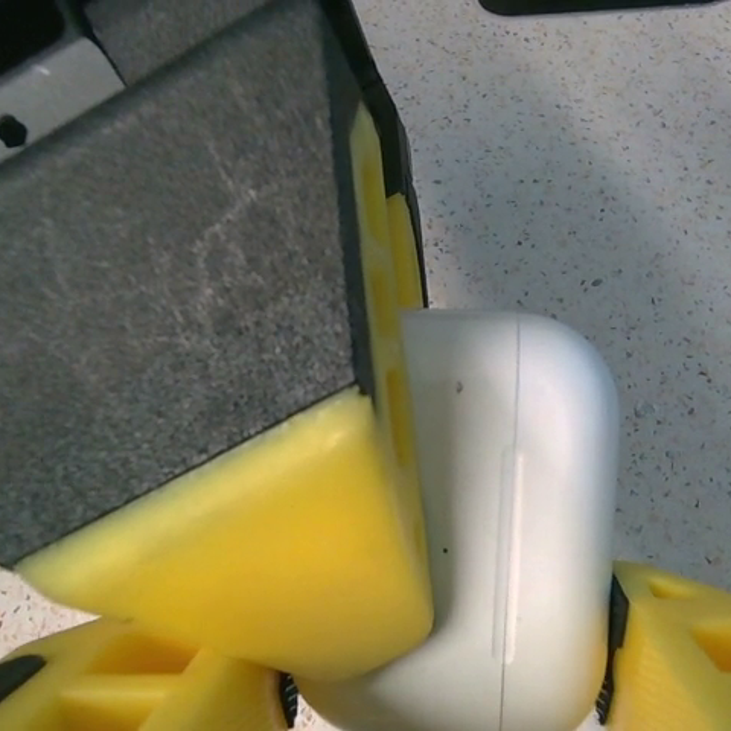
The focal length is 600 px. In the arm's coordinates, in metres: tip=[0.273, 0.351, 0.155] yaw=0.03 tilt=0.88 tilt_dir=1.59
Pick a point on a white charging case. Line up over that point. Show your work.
White charging case: pixel (513, 395)
Spot straight below the gripper: (445, 593)
Gap right in the picture ≈ 0.009 m
Gap up in the picture ≈ 0.021 m
Picture right, in the arm's axes = (cos(yaw), sin(yaw)) = (cos(0.03), sin(0.03)) = (1.000, 0.030)
Picture up, in the arm's axes = (-sin(yaw), cos(yaw)) = (-0.030, 1.000)
Move = gap right · picture right + gap up · picture up = 0.009 · (1.000, 0.030) + 0.021 · (-0.030, 1.000) = (0.008, 0.021) m
New position = tip + move = (0.273, 0.351) + (0.008, 0.021) = (0.281, 0.372) m
Distance to move = √(0.008² + 0.021²) = 0.022 m
Lined up before moving (within 0.02 m)? 0.022 ≥ 0.02, so no
